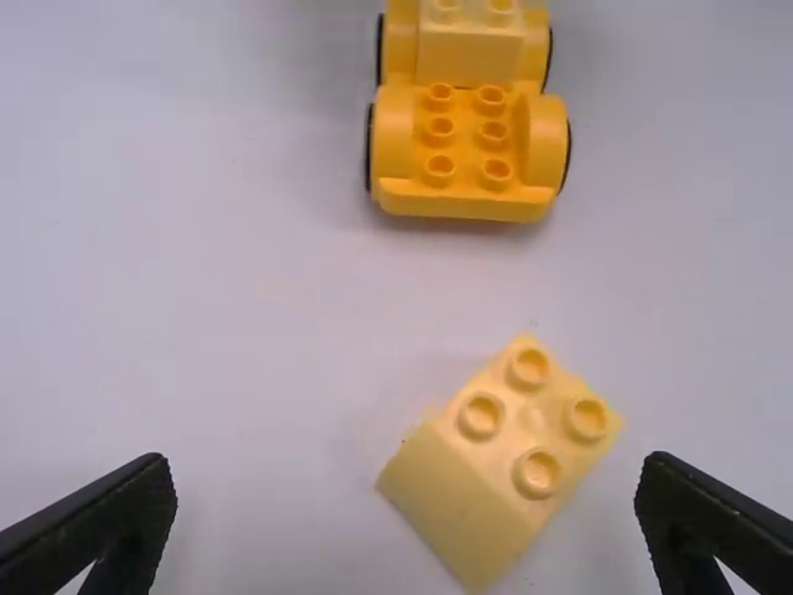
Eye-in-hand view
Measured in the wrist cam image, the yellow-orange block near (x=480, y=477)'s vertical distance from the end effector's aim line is 0.2 inches down.
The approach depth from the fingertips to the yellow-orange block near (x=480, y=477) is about 0.2 inches.
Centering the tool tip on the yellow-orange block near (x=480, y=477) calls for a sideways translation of 0.6 inches right.
